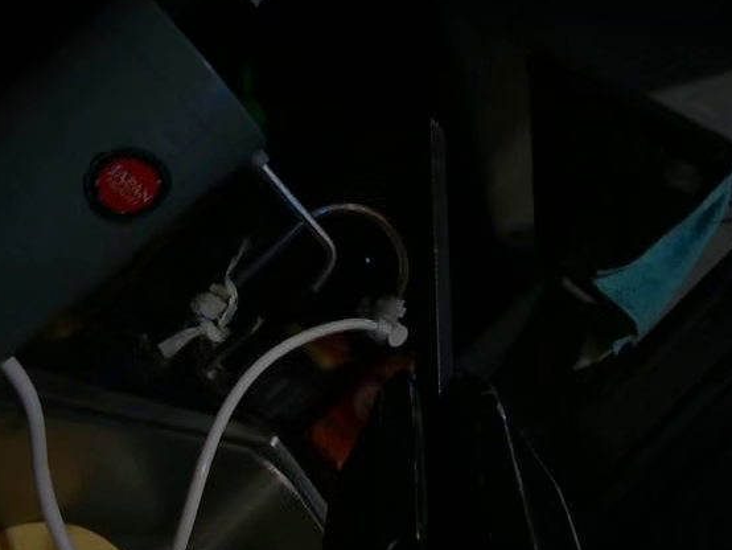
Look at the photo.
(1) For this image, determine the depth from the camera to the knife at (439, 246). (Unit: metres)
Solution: It's 0.118m away.
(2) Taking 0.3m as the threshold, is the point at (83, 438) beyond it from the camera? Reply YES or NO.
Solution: YES
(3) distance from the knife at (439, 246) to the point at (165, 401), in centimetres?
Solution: The distance is about 52.6cm.
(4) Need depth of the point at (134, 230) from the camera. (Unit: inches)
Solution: I'd say 12.8in.
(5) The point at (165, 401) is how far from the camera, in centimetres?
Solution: It's 57.0cm away.
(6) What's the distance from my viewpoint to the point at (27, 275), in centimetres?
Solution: 31.4cm.
